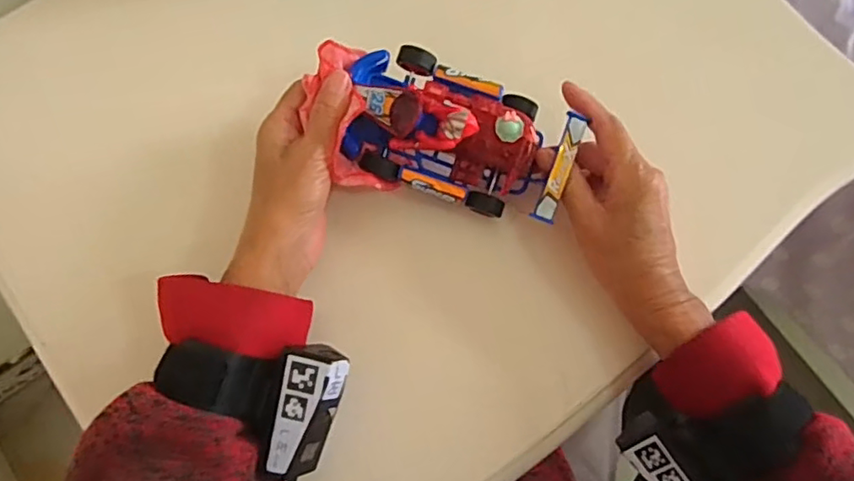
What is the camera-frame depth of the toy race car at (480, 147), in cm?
35.3
